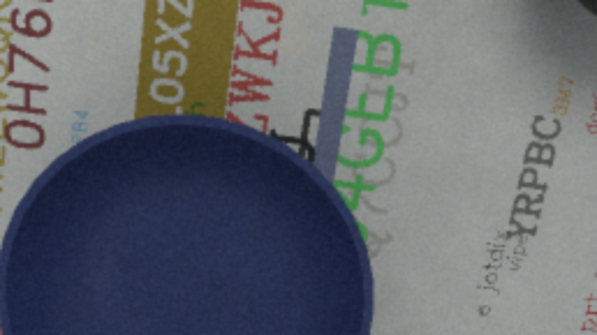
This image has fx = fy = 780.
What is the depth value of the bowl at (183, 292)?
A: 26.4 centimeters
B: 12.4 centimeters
A
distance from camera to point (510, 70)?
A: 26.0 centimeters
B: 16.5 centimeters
A
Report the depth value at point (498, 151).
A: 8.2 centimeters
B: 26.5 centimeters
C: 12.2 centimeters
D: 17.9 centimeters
B
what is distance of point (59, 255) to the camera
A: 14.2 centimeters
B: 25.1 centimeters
B
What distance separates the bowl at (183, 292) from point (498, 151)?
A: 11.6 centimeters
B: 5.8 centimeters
A
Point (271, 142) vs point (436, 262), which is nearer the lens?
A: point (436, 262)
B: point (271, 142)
B
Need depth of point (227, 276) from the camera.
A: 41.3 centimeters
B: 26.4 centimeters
B
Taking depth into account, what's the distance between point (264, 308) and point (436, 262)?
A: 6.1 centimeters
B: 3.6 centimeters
A
